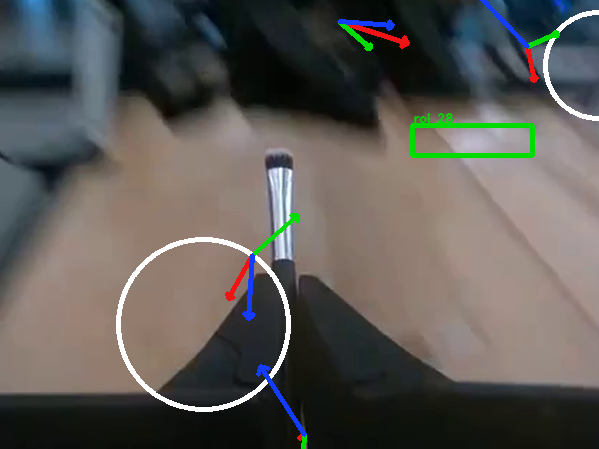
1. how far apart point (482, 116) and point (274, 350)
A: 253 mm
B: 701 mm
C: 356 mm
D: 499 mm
D
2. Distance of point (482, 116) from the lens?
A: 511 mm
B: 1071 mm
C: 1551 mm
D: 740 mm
A
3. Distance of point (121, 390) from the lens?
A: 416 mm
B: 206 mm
B
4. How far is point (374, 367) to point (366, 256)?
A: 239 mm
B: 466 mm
A
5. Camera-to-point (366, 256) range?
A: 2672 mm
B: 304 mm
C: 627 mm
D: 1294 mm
B
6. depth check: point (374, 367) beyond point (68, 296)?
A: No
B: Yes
A
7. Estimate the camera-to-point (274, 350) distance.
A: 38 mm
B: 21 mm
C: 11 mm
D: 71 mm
D
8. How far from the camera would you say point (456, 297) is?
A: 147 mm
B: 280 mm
B
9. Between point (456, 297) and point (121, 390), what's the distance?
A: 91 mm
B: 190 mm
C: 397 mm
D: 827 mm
B
